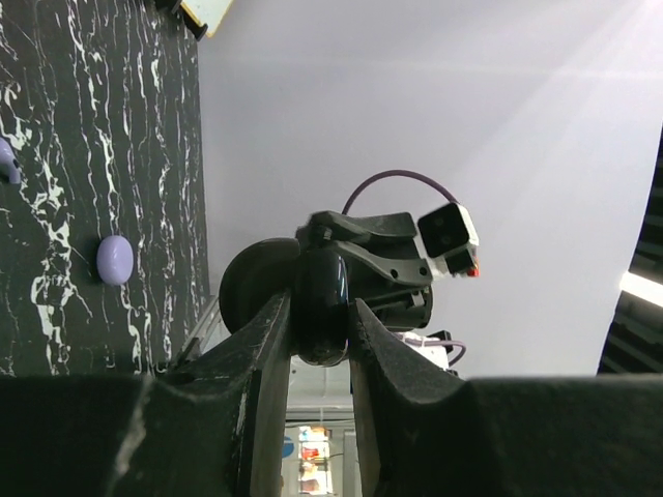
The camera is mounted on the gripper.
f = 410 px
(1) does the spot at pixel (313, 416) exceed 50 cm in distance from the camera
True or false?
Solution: true
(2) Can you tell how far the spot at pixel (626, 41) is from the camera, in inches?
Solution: about 32.0 in
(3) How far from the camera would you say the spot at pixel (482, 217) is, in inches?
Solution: about 34.3 in
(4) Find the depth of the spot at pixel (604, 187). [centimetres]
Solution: about 85.9 cm
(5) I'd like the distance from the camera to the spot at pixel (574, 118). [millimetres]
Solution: about 831 mm
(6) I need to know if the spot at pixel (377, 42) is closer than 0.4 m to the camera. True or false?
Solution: false
